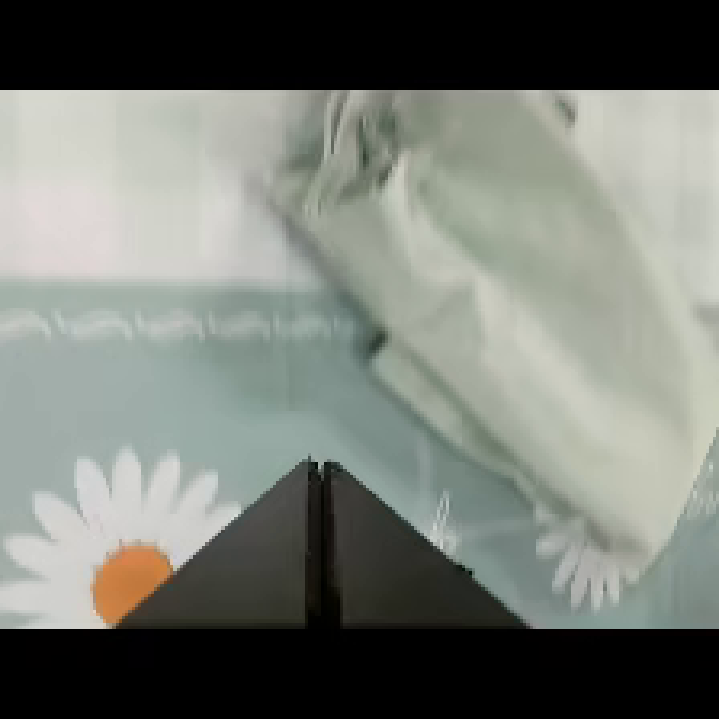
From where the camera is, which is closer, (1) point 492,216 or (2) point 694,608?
(1) point 492,216

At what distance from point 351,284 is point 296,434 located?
8.4cm

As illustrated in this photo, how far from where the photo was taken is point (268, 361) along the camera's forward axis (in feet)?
1.253

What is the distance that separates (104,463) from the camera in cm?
34.2

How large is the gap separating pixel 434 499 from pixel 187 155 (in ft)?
0.750

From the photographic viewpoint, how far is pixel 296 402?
391 millimetres

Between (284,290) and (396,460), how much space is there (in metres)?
0.115

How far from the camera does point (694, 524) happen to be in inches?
22.22

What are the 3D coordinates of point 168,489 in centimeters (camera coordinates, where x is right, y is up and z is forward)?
(-7.7, -5.5, 35.8)

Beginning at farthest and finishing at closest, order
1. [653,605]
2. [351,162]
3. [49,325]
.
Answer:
1. [653,605]
2. [351,162]
3. [49,325]

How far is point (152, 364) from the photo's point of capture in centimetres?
35.1

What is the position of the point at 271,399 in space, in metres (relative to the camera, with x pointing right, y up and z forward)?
(-0.032, -0.014, 0.384)

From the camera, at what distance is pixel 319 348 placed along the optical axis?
1.301 ft

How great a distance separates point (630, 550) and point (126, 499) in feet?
1.156

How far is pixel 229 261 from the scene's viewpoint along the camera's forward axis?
368mm

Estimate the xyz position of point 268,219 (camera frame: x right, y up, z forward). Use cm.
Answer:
(-3.3, 7.5, 37.7)

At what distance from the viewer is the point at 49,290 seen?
32.6cm

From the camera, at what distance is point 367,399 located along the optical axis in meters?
0.413

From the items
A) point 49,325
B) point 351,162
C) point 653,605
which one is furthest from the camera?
point 653,605

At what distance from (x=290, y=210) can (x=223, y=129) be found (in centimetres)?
5.0

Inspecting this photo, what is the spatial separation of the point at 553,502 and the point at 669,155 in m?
0.254

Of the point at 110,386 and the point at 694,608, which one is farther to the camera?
the point at 694,608

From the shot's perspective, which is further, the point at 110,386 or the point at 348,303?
the point at 348,303
